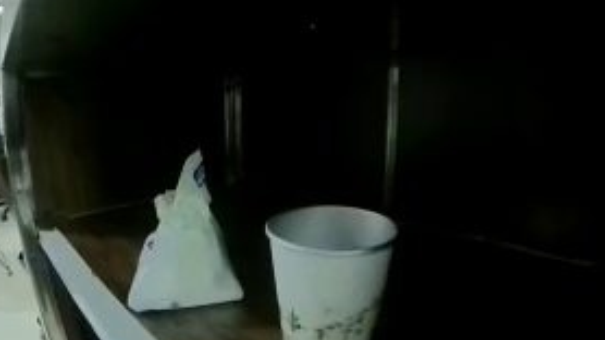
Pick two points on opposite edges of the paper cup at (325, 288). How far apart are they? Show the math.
True size ≈ 5.5 cm
Edge pixels: (277, 296), (385, 280)
Size in pixels = √((385 − 277)² + (296 − 280)²) = 109 px
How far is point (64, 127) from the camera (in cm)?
44.3
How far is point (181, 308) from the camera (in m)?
0.235
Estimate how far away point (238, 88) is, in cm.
66.1
